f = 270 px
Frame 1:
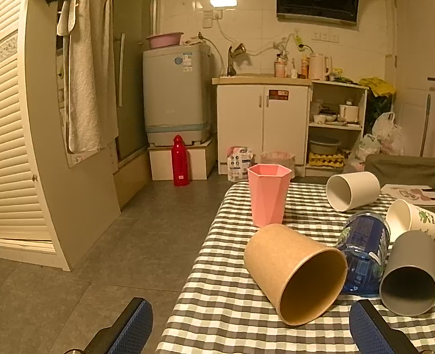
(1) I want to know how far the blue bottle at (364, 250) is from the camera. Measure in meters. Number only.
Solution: 0.25
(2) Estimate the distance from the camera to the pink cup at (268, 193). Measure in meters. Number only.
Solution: 0.40
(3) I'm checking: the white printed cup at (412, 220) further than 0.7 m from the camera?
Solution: no
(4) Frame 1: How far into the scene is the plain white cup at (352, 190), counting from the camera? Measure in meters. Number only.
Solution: 0.44
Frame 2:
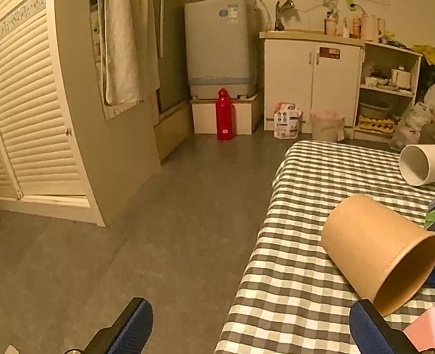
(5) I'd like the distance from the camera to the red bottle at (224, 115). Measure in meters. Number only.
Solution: 1.91
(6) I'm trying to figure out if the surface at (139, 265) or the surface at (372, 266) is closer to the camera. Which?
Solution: surface at (372, 266)
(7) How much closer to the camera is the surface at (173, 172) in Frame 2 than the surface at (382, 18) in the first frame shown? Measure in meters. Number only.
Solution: 0.27
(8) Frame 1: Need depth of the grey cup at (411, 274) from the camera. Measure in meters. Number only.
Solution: 0.27
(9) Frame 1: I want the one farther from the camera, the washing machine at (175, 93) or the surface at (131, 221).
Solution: washing machine at (175, 93)
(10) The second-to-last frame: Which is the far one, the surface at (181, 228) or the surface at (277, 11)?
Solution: surface at (277, 11)
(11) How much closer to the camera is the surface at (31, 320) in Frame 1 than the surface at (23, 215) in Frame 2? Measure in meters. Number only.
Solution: 0.59
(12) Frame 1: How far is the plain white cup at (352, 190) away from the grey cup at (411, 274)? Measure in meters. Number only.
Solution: 0.20
